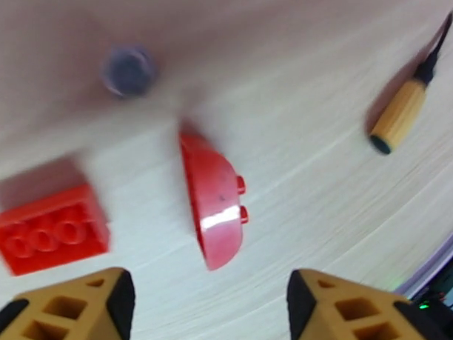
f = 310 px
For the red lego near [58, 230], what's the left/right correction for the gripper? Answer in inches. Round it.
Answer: Left: 3 inches
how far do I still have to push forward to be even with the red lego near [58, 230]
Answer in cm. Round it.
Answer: Approx. 4 centimeters
